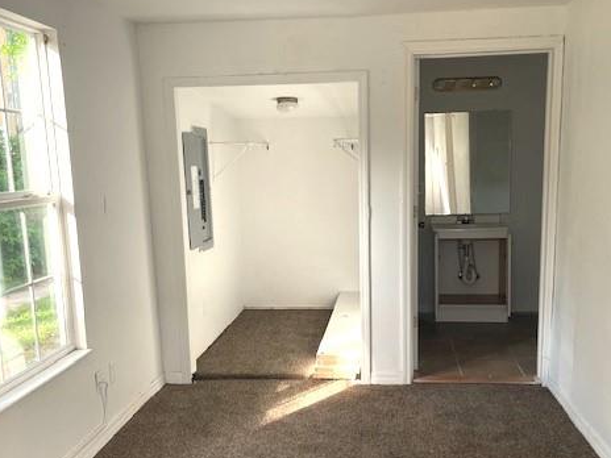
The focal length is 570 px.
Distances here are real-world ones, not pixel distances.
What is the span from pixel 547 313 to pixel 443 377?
2.55 feet

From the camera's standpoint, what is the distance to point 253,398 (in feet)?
11.5

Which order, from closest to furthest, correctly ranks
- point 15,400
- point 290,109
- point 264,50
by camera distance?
point 15,400, point 264,50, point 290,109

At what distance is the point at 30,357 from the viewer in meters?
2.55

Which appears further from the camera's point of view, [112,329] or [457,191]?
[457,191]

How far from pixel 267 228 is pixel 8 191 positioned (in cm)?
337

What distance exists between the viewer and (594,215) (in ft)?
9.19

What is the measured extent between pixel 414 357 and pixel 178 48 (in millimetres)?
2487

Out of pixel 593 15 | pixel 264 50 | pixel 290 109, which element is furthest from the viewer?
pixel 290 109

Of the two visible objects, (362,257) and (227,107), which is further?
(227,107)

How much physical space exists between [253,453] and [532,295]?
11.2 ft

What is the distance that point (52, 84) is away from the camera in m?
2.73

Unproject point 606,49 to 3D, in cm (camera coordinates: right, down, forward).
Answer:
(140, -84, 269)

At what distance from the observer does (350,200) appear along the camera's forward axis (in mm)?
5553

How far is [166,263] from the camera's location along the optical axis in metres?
3.75

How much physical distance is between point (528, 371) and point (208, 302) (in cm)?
244

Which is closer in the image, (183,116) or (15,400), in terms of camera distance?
(15,400)

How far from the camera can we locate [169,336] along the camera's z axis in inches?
150

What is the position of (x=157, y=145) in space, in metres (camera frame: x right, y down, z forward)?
(-0.93, -0.52, 3.67)

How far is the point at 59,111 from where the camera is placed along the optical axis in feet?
8.97

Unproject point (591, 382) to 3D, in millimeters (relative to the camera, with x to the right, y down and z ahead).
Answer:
(1436, 770, 2816)

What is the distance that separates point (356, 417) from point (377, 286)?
846 millimetres

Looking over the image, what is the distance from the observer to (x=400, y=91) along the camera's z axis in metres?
3.48
